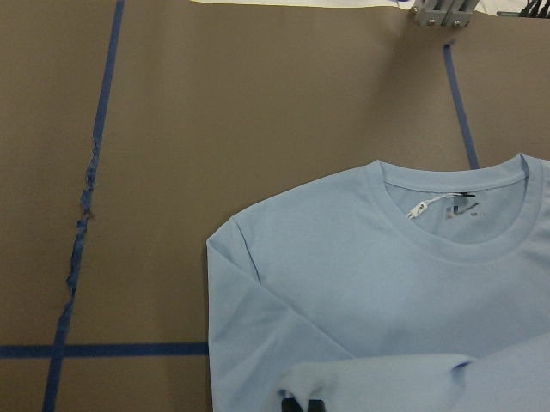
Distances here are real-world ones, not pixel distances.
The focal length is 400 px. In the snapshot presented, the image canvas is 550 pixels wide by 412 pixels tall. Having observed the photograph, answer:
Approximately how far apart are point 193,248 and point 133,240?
0.06 m

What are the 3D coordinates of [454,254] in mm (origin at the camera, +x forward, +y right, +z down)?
(387, 173, 45)

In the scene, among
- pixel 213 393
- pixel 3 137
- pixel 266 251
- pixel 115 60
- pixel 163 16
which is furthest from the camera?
pixel 163 16

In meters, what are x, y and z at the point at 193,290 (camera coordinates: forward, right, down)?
(0.357, -0.073, 0.073)

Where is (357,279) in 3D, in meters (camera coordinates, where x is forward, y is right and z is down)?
(0.369, 0.076, 0.066)

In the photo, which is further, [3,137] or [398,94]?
[398,94]

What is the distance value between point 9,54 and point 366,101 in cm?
40.4

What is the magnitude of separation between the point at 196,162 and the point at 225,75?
4.59 inches

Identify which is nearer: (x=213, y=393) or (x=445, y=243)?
(x=213, y=393)

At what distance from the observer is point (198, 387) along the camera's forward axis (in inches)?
12.85

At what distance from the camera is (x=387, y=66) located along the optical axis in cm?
47.4

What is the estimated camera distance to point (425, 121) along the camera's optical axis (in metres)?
0.45

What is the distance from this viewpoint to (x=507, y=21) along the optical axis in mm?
518

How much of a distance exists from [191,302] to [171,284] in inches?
0.96

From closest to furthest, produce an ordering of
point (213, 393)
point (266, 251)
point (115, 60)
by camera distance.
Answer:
point (213, 393), point (266, 251), point (115, 60)

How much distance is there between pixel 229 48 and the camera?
46.8 cm

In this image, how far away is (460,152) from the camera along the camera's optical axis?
1.424ft

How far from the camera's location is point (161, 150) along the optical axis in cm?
41.0

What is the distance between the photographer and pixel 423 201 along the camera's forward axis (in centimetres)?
40.8

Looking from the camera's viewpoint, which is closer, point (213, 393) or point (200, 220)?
point (213, 393)

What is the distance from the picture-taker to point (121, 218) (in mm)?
378

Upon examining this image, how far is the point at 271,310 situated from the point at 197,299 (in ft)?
0.22

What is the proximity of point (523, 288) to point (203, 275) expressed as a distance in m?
0.30
